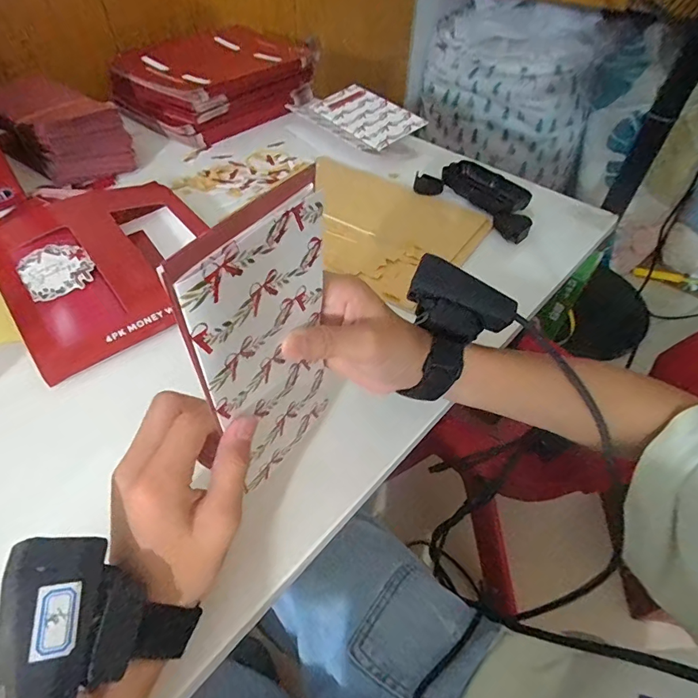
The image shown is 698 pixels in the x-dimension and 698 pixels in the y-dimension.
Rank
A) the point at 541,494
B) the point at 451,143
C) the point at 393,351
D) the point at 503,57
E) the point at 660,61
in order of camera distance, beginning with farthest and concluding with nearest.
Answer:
1. the point at 451,143
2. the point at 503,57
3. the point at 660,61
4. the point at 541,494
5. the point at 393,351

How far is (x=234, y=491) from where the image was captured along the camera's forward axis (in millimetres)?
214

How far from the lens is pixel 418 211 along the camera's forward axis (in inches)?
20.75

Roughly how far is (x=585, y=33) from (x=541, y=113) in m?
0.19

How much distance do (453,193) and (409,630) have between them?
1.575 ft

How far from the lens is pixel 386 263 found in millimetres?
449

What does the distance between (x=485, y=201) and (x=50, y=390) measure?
1.620 ft

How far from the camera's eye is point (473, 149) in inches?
51.57

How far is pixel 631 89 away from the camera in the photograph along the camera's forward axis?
1044 millimetres

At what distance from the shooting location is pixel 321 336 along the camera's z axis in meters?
0.25

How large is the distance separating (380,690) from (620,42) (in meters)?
1.28

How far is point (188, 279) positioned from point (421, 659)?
0.34 metres

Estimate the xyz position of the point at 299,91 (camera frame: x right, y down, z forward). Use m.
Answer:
(-0.080, -0.419, 0.705)

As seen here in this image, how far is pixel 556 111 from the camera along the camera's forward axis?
46.55 inches

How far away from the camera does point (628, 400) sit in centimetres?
29.1

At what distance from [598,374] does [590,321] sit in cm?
106.7

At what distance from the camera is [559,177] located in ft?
4.22

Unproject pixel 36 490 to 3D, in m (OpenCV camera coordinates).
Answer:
(-0.216, 0.098, 0.300)

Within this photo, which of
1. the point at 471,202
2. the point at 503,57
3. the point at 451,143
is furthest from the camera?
the point at 451,143

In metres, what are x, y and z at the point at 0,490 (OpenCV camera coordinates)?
(-0.236, 0.096, 0.294)

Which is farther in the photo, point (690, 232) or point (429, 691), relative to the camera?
point (690, 232)

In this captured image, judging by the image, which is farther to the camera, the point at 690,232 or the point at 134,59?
the point at 690,232

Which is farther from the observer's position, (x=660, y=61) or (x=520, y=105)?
(x=520, y=105)
